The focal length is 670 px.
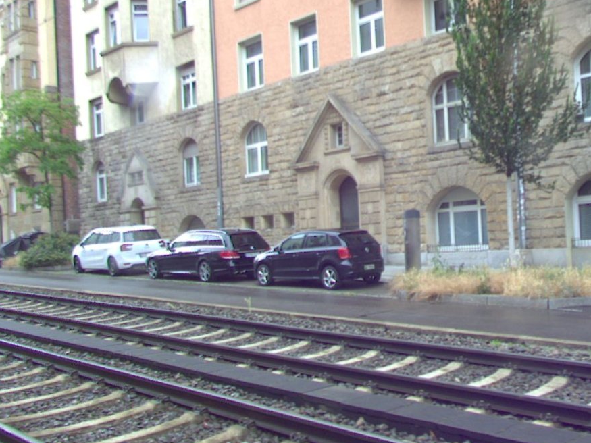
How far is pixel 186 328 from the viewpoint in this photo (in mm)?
11730

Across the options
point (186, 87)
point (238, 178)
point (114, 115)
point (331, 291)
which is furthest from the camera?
point (114, 115)

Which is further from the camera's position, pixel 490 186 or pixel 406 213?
pixel 406 213

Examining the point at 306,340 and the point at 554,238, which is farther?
the point at 554,238

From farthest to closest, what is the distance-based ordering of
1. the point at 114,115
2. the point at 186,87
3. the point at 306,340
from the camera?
1. the point at 114,115
2. the point at 186,87
3. the point at 306,340

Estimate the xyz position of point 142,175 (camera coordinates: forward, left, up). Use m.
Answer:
(32.48, 6.87, 2.02)

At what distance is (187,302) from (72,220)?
27.3 metres

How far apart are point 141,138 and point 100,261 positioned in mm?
9241

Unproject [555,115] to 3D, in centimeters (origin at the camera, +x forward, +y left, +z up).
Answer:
(1342, -541, 215)

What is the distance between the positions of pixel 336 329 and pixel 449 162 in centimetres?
1031

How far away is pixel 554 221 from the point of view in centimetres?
1640

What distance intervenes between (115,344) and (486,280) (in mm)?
6958

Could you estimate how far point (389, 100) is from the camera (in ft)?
67.9

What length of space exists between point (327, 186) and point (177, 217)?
31.1ft

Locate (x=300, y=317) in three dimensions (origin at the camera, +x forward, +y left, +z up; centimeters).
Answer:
(1086, -10, -149)

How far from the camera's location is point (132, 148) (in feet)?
109

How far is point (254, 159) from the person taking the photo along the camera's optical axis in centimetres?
2712

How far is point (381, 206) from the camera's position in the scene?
2092 centimetres

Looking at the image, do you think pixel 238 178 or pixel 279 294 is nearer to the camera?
pixel 279 294

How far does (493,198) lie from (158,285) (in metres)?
10.3

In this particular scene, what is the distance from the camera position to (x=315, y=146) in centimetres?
2332

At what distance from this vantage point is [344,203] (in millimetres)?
23523

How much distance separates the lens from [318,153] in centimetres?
2320
